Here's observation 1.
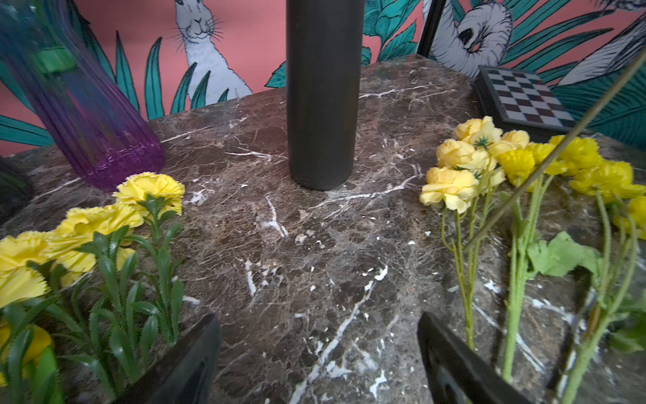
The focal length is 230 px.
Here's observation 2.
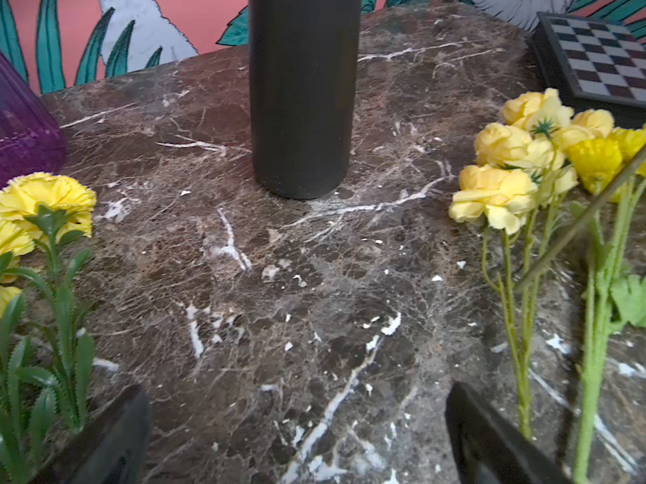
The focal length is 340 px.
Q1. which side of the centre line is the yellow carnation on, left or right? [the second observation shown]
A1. right

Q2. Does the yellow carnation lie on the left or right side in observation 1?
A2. right

